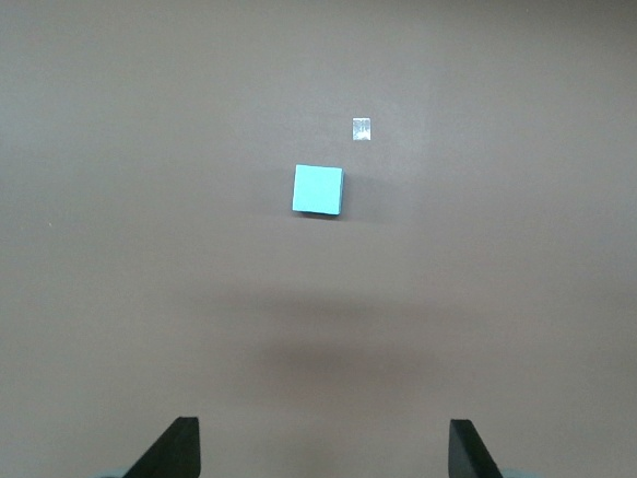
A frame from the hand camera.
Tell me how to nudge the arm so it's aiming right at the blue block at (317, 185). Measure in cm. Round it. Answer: left by 4 cm, up by 13 cm
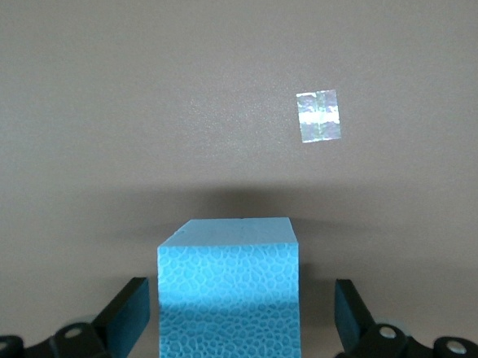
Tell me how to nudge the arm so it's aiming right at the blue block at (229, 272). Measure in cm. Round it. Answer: left by 0 cm, up by 2 cm
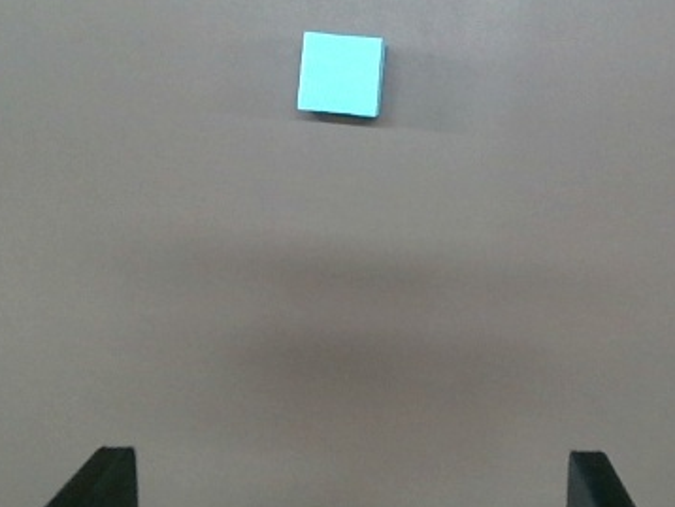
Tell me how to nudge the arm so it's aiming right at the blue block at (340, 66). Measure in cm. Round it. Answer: left by 4 cm, up by 12 cm
